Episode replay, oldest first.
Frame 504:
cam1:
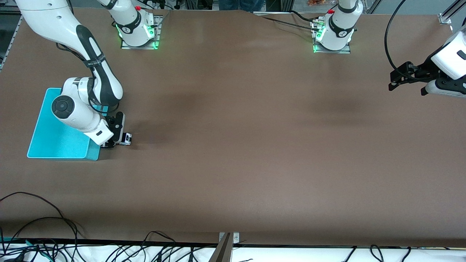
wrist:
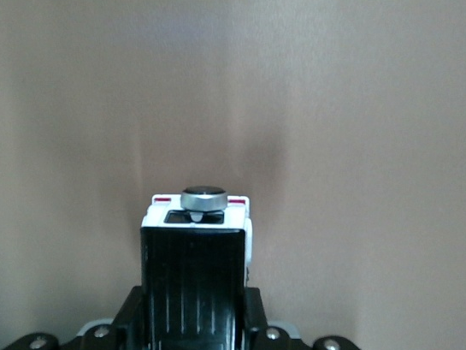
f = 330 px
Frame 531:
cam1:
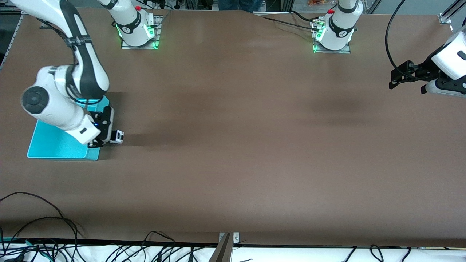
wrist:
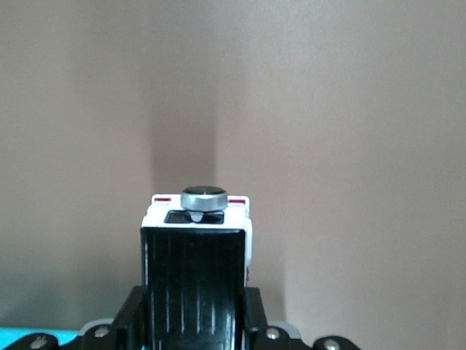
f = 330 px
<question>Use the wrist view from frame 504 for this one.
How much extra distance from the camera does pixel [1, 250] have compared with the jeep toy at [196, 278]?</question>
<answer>0.044 meters</answer>
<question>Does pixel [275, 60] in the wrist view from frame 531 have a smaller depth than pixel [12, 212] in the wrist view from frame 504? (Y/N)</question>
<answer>N</answer>
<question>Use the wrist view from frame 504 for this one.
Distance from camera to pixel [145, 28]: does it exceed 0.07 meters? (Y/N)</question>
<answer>Y</answer>
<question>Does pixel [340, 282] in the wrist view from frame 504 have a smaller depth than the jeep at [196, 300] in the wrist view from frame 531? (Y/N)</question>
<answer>N</answer>
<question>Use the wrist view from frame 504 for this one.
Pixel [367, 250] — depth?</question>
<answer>0.185 meters</answer>
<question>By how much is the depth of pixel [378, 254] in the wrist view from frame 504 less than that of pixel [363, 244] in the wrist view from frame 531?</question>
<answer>0.115 meters</answer>
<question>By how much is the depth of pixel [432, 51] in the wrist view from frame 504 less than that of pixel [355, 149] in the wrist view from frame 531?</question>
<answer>0.118 meters</answer>
